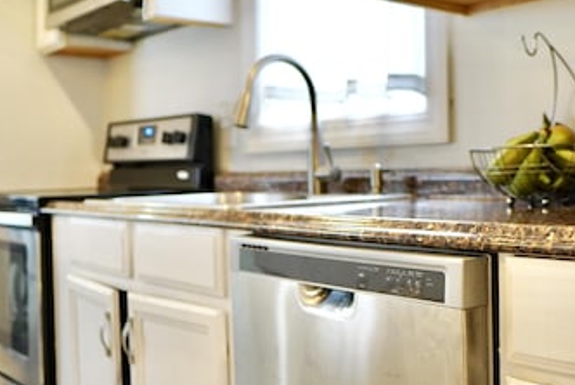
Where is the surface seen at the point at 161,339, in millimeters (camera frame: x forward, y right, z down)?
(1804, -295, 350)

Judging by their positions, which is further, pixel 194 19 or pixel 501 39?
pixel 194 19

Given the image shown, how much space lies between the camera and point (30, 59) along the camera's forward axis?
137 inches

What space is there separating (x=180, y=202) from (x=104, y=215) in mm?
308

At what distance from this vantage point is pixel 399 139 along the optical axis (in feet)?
6.69

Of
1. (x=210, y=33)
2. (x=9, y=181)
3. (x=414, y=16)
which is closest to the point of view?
(x=414, y=16)

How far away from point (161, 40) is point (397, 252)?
7.52ft

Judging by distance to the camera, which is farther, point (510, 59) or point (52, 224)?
point (52, 224)

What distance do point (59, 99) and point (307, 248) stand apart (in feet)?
8.47

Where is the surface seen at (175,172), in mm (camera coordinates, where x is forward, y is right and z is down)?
(2905, -431, -82)

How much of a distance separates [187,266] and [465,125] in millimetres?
791

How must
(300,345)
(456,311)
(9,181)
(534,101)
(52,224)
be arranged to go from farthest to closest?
(9,181) → (52,224) → (534,101) → (300,345) → (456,311)

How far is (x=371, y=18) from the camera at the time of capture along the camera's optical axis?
2.13 m

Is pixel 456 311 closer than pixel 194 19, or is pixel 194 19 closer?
pixel 456 311

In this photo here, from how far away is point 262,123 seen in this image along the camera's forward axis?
259 centimetres

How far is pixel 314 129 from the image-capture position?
213 centimetres

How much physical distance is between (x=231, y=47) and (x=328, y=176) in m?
0.84

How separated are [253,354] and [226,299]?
164 mm

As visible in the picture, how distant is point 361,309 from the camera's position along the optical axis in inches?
46.4

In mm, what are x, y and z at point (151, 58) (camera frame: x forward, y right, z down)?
(3248, -593, -598)

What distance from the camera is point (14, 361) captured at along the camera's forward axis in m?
2.57

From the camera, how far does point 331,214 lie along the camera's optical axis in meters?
1.36

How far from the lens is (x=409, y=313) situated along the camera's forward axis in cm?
109
